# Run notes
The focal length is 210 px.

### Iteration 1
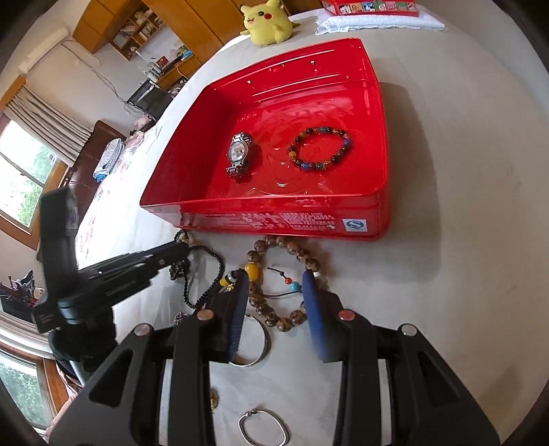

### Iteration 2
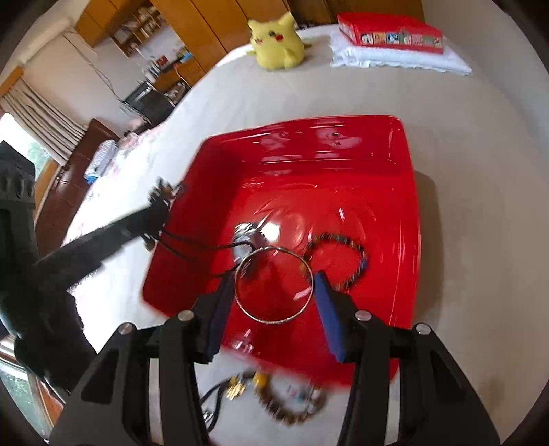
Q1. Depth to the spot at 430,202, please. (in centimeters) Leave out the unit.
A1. 17.8

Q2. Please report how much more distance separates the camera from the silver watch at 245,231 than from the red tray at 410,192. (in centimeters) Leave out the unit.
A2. 8.6

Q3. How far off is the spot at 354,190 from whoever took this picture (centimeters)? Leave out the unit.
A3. 22.0

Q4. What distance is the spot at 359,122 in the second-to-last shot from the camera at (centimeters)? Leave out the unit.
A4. 19.5

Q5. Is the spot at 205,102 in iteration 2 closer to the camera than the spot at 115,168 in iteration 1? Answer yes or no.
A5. yes

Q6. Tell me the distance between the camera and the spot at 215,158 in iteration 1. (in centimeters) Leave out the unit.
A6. 28.4

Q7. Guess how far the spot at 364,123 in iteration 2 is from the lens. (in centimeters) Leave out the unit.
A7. 18.0

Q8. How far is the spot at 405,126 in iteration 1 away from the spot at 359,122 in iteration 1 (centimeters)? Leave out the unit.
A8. 5.1

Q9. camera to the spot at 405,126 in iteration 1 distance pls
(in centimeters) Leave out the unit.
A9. 16.7

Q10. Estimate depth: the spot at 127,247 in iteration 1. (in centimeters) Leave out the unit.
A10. 31.7

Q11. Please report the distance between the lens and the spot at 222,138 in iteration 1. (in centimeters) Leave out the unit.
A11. 29.9

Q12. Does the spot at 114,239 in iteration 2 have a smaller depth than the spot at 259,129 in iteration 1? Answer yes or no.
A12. yes

